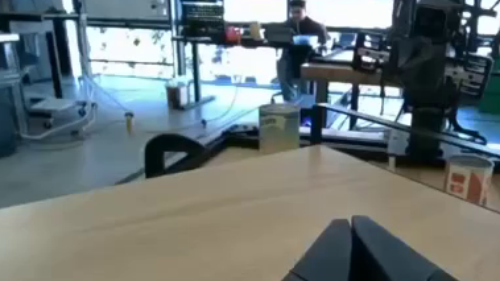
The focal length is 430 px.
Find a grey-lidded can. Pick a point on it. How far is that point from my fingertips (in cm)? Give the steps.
Where the fingertips would meet: at (348, 236), depth ≈ 11.0 cm
Grey-lidded can: at (276, 115), depth ≈ 66.5 cm
Ahead = object depth − fingertip depth = 66.5 − 11.0 = 55.5 cm
Right of the fingertips ≈ -6.1 cm
Down from the fingertips ≈ -9.0 cm
Distance = √(ahead² + right² + down²) = √(55.5² + (-6.1)² + (-9.0)²) = 56.6 cm
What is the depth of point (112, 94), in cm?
463.0
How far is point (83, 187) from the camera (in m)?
2.575
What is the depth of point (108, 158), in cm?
306.5
